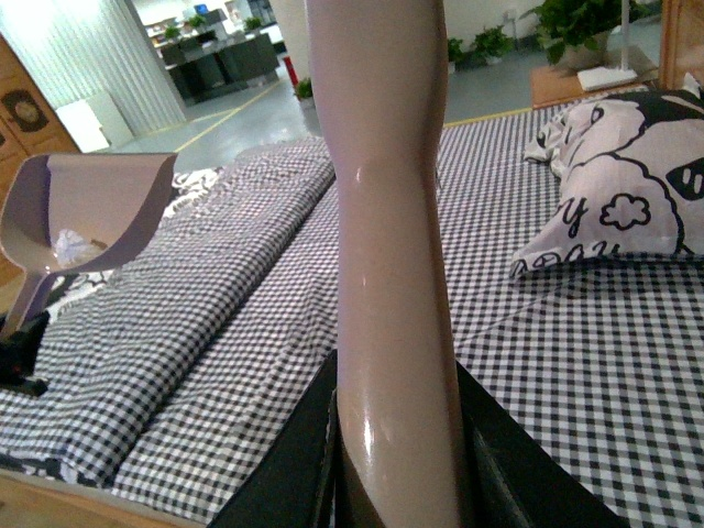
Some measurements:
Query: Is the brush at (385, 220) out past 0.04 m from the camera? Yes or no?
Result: yes
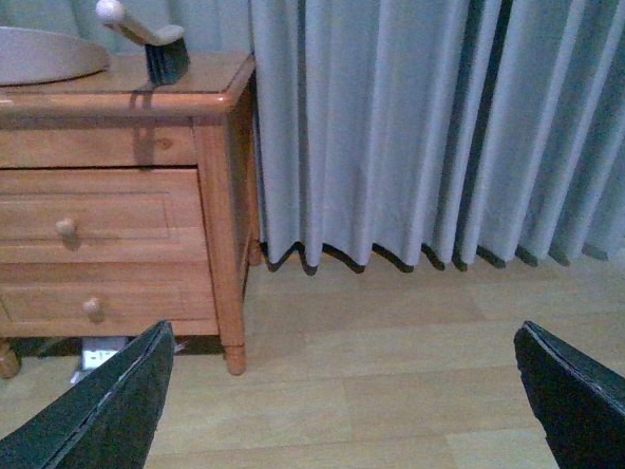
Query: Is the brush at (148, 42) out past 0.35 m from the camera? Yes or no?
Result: yes
